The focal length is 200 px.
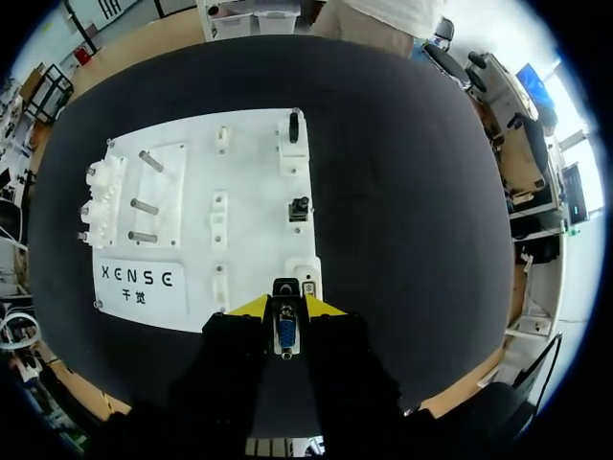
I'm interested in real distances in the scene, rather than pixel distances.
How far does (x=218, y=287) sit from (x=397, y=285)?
197mm

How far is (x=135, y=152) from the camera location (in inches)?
7.67

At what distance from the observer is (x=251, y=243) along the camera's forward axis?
0.636 ft

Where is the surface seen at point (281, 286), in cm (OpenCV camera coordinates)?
(-0.8, 3.6, 11.2)

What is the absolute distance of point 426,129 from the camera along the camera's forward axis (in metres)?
0.249

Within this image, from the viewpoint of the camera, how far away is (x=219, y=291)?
0.183m

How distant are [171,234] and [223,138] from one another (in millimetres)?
114

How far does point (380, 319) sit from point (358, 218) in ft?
0.397

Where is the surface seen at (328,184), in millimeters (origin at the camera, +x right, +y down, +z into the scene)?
(36, -43, 218)

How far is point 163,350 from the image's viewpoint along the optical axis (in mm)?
170

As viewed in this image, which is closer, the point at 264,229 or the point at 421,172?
the point at 264,229

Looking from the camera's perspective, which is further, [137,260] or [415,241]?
[415,241]

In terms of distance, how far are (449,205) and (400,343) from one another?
203mm

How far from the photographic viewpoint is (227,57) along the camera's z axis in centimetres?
23.8

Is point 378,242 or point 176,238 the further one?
point 378,242

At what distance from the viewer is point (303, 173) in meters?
0.207

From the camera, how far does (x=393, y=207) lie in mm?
222
